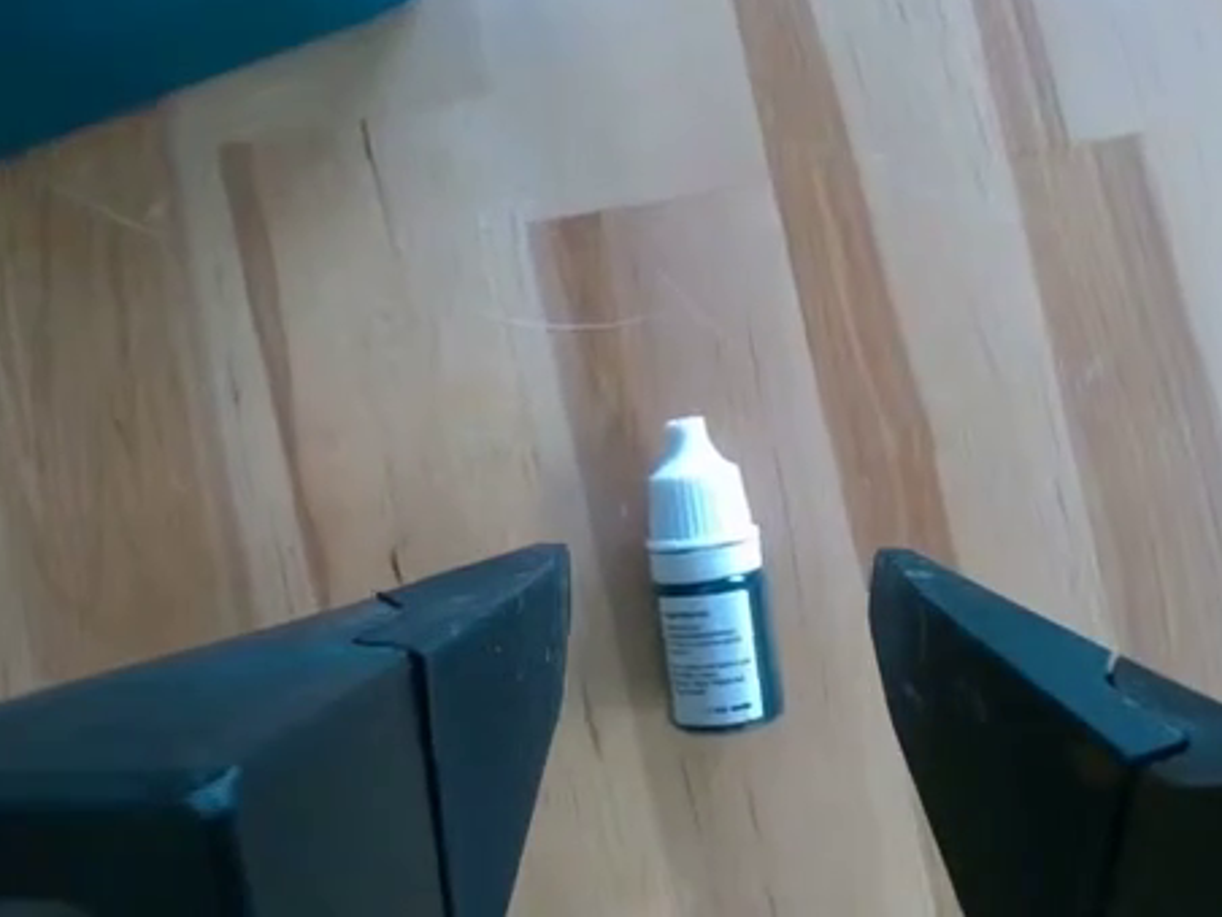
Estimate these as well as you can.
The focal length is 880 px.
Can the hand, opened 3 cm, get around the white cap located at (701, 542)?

Yes.

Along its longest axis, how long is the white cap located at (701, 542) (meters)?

Around 0.026 m.

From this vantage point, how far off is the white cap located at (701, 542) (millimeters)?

Around 134 mm.

